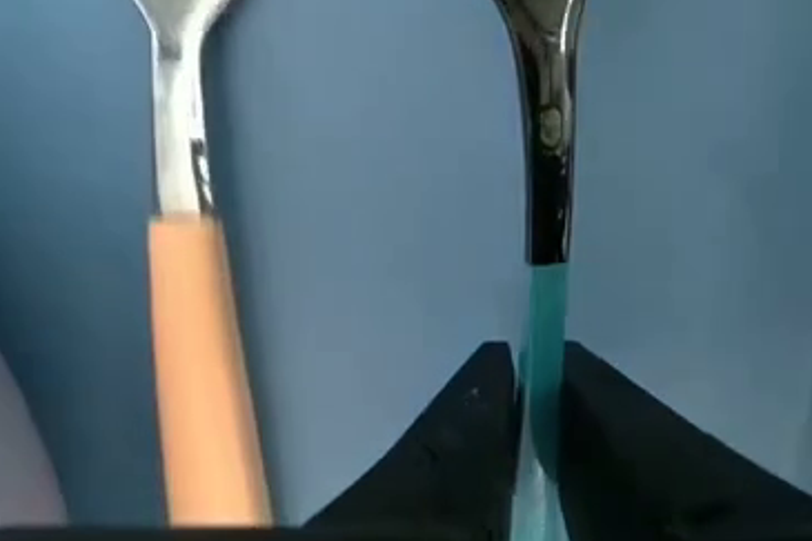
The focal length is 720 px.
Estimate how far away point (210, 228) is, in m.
0.118
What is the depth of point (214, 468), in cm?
12.5
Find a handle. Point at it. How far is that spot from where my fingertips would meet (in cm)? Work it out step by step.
Where the fingertips would meet: pixel (530, 387), depth ≈ 11.0 cm
Handle: pixel (219, 497), depth ≈ 12.6 cm
Forward = object depth - fingertip depth = 12.6 - 11.0 = 1.6 cm
Right of the fingertips ≈ -5.3 cm
Down from the fingertips ≈ 2.2 cm
Distance = √(forward² + right² + down²) = √(1.6² + (-5.3)² + 2.2²) = 6.0 cm
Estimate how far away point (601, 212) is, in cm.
11.4
